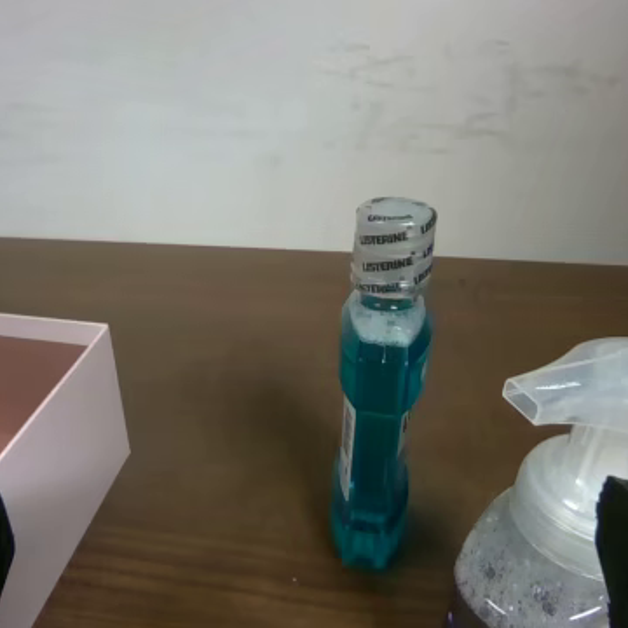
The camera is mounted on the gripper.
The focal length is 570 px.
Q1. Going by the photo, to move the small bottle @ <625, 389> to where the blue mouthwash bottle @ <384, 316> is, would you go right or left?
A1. left

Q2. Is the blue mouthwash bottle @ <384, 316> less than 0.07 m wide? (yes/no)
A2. yes

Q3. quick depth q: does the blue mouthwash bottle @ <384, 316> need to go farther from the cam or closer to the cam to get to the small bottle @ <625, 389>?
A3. closer

